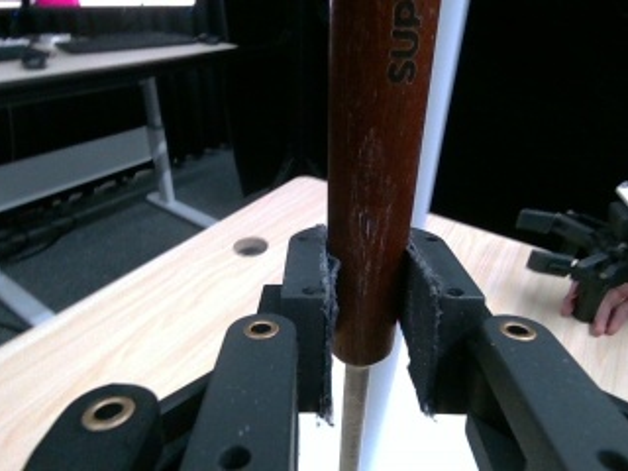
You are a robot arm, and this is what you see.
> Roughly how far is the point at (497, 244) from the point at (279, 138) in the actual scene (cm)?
Roughly 129.3 centimetres.
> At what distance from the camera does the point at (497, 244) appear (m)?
Roughly 0.638 metres.
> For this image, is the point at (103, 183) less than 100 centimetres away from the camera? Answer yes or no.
No.
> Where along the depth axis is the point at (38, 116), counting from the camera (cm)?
Roughly 173.1 centimetres.
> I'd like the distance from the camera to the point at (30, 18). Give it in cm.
Roughly 146.6 centimetres.
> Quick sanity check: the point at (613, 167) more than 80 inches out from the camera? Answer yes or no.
No.
